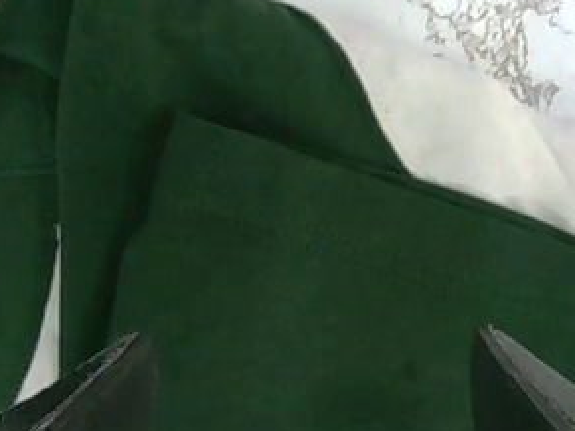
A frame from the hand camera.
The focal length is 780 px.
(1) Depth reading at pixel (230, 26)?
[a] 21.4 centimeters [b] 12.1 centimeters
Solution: a
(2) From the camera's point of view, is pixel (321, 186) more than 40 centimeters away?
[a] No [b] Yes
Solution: a
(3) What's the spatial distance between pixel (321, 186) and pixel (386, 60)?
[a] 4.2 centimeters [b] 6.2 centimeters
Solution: a
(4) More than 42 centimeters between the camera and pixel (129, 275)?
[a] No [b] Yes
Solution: a
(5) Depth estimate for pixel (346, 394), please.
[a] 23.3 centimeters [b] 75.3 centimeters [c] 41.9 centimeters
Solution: a
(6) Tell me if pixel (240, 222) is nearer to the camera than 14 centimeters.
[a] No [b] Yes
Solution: a
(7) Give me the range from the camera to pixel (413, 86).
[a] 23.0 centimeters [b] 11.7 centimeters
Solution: a
